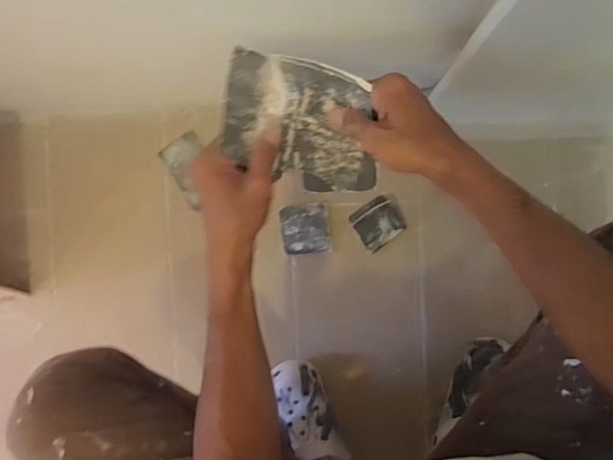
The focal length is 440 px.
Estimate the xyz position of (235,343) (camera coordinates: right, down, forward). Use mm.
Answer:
(-66, 105, 406)

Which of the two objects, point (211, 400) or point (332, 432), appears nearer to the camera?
point (211, 400)

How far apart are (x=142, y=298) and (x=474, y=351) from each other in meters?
0.55

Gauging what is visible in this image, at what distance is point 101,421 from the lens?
0.40 m

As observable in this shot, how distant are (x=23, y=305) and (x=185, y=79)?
481mm

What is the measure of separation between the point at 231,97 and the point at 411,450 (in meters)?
0.58

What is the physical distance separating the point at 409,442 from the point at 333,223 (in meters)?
0.36

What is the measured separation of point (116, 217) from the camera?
2.463 feet

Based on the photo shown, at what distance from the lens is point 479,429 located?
1.532 ft

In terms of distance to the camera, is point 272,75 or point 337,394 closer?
point 272,75

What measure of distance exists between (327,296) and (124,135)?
429 millimetres

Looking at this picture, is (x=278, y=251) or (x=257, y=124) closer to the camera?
(x=257, y=124)

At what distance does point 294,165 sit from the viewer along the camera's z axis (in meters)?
0.44

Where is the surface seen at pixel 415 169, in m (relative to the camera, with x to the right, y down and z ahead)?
(0.093, -0.052, 0.373)

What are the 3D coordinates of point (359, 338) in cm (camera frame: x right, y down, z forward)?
(8.6, 17.6, 71.6)

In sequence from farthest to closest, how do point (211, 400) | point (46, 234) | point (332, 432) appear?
point (46, 234)
point (332, 432)
point (211, 400)

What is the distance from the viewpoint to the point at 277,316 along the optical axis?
0.71 metres

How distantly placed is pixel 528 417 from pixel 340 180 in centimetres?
29.5

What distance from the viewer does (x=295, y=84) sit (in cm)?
42.5

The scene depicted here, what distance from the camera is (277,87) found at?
42.5 centimetres

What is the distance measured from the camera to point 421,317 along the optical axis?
2.286ft

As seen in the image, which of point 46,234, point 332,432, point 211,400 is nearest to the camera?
point 211,400

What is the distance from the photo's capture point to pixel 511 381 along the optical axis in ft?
1.45
